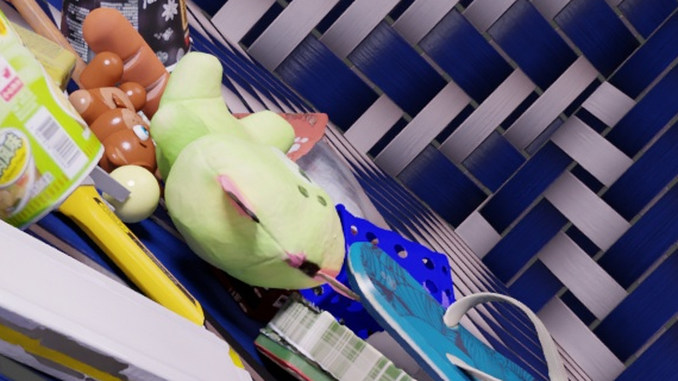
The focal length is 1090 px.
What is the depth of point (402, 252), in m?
0.87
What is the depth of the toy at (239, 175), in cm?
77.5
